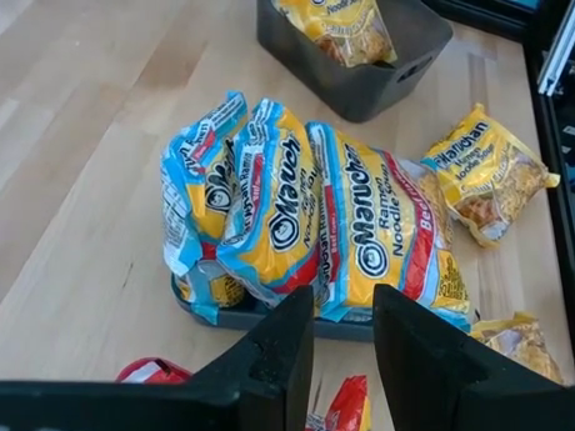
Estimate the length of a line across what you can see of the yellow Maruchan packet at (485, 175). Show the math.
Actual size ≈ 10.6 cm
Edge pixels: (447, 136), (520, 211)
Size in pixels = √((520 - 447)² + (211 - 136)²) = 105 px
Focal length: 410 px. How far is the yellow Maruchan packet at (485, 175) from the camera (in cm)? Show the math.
Depth = focal length × actual size / size in pixels = 410 × 10.6 / 105 = 41.4 cm
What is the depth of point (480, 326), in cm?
32.8
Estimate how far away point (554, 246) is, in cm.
43.0
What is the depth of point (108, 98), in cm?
39.7
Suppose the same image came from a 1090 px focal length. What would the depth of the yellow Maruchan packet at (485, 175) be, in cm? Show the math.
Depth = focal length × actual size / size in pixels = 1090 × 10.6 / 105 = 110.0 cm
